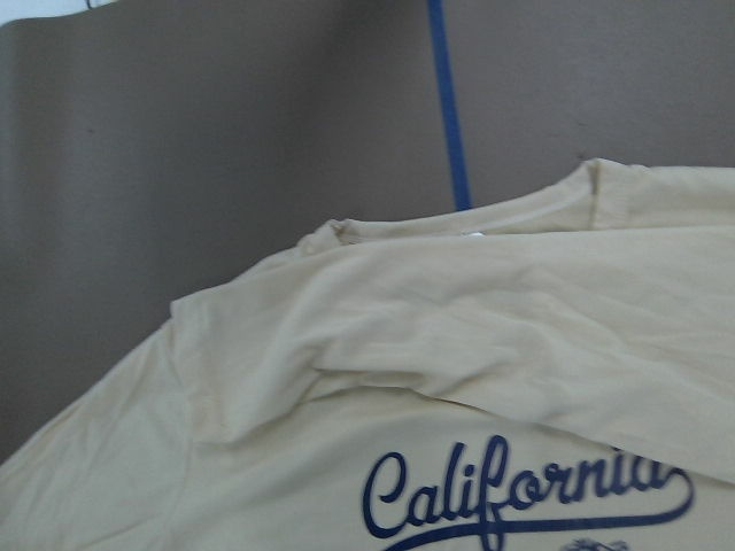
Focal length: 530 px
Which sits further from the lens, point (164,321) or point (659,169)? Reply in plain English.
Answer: Point (164,321) is further away.
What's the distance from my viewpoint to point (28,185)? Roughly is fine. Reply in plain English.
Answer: It's about 17 inches away.
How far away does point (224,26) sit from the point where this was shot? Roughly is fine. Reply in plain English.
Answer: Around 16 inches.
